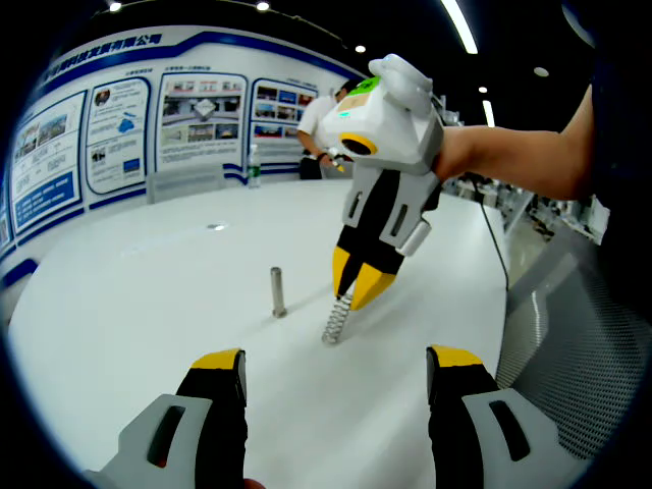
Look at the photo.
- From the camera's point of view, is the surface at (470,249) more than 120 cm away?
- nope
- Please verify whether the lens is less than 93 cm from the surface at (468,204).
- nope
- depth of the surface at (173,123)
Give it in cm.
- 127.9 cm
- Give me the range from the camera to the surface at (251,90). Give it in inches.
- 64.4 in
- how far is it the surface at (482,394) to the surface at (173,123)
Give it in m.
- 2.238 m
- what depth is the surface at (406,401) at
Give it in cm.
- 13.9 cm
